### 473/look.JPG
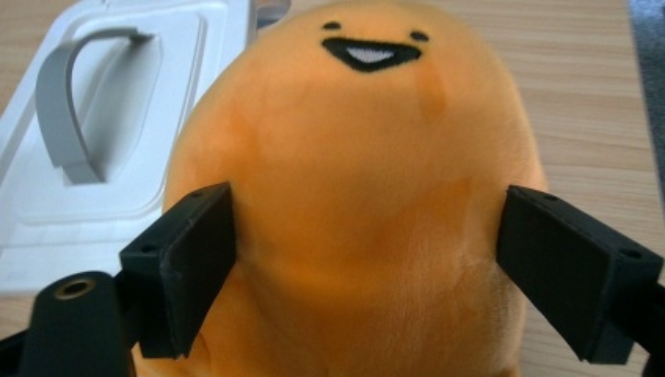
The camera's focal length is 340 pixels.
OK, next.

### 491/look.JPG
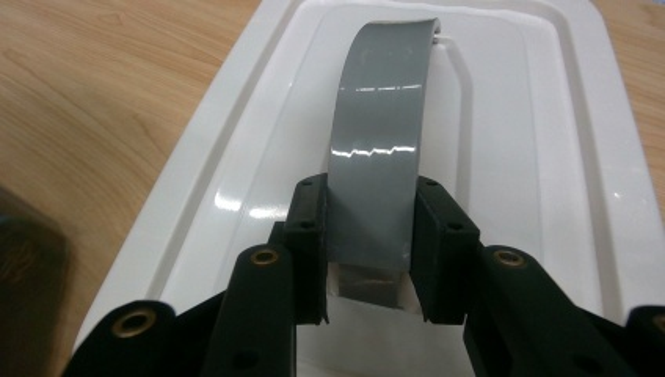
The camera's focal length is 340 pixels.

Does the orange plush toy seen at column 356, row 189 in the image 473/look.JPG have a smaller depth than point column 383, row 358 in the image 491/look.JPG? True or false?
True
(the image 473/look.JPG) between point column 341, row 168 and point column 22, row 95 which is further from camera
Point column 22, row 95
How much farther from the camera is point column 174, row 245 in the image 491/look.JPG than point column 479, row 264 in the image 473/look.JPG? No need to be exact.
64 millimeters
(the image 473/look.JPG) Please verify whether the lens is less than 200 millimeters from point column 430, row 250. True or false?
True
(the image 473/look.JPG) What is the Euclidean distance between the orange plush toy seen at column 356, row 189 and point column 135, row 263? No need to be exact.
54 millimeters
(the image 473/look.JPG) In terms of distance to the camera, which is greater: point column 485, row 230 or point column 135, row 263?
Point column 485, row 230
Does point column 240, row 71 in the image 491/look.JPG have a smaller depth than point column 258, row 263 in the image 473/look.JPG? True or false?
False
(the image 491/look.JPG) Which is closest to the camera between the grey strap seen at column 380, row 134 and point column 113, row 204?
The grey strap seen at column 380, row 134
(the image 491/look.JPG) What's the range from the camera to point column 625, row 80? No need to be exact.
204 millimeters
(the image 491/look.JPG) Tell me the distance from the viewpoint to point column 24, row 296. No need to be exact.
153 millimeters
